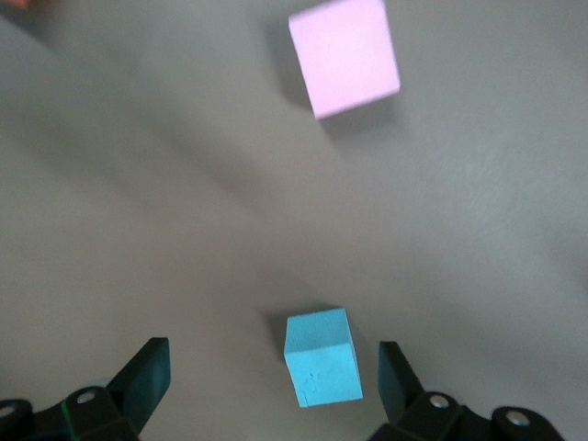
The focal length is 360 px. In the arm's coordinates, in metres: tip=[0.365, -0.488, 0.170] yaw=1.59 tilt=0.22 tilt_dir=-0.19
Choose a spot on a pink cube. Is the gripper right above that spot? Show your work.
Pink cube: at (345, 54)
Spot straight below the gripper: (293, 235)
Offset right in the picture ≈ 0.041 m
Offset up in the picture ≈ 0.144 m
Picture right, in the arm's axes = (cos(yaw), sin(yaw)) = (cos(1.59), sin(1.59)) = (-0.019, 1.000)
Picture up, in the arm's axes = (-sin(yaw), cos(yaw)) = (-1.000, -0.019)
Move = offset right · picture right + offset up · picture up = 0.041 · (-0.019, 1.000) + 0.144 · (-1.000, -0.019) = (-0.145, 0.038) m
Goal = tip + move = (0.365, -0.488) + (-0.145, 0.038) = (0.220, -0.450) m
Distance to move = √((-0.145)² + 0.038²) = 0.150 m
Lined up (within 0.02 m)? 0.150 ≥ 0.02, so no
